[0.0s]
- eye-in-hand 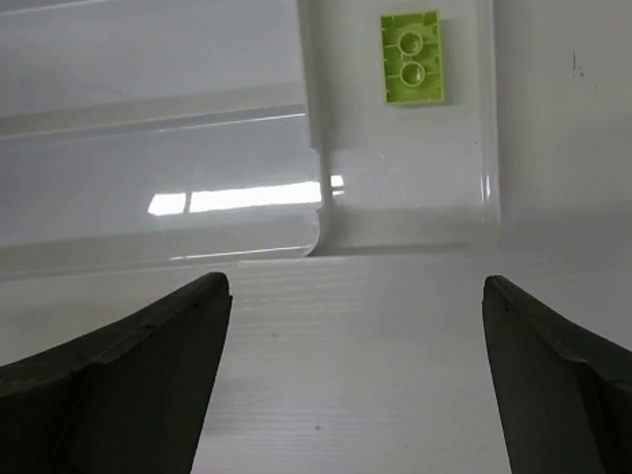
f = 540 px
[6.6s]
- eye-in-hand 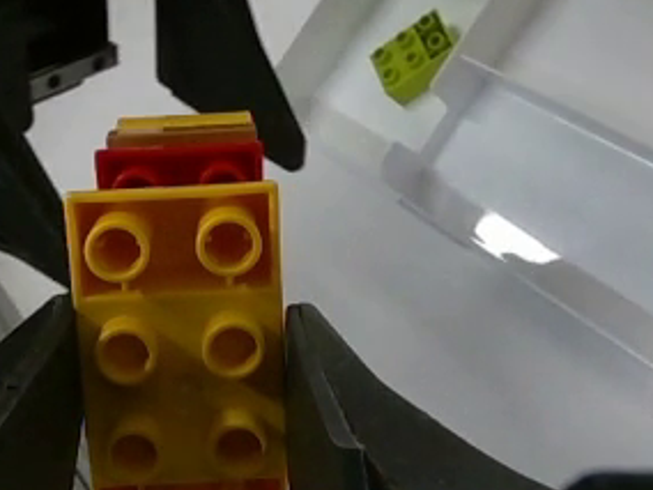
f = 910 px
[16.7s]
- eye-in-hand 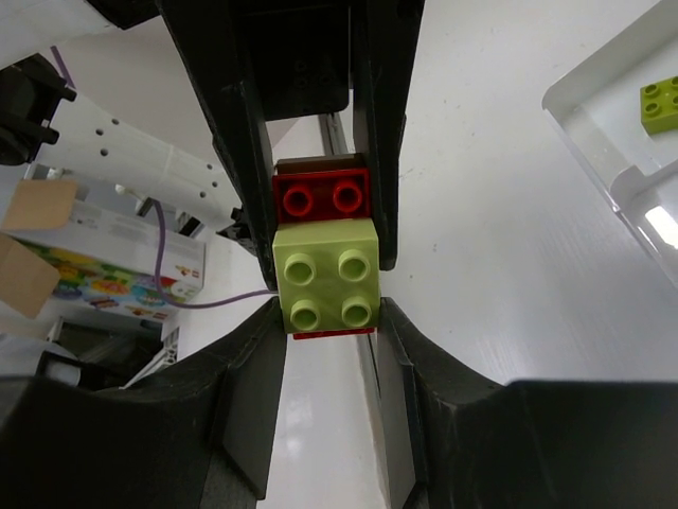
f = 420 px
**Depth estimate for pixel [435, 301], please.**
41.8 centimetres

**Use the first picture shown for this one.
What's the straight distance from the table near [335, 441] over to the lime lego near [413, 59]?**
22.6 centimetres

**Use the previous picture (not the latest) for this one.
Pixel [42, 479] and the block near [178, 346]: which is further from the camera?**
the block near [178, 346]

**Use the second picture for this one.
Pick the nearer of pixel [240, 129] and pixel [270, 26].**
pixel [240, 129]

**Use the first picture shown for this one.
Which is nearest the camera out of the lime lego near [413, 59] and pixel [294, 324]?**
the lime lego near [413, 59]

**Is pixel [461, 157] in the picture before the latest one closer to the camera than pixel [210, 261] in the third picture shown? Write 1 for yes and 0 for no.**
1

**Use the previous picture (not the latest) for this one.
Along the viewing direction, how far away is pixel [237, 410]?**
13.6 centimetres

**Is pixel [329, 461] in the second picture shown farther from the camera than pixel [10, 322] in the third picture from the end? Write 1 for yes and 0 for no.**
0

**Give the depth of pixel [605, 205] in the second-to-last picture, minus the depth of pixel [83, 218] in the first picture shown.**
11.0 centimetres

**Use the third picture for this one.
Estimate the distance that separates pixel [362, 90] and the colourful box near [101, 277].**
80.1 centimetres

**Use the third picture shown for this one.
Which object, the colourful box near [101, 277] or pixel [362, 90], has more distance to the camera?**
the colourful box near [101, 277]

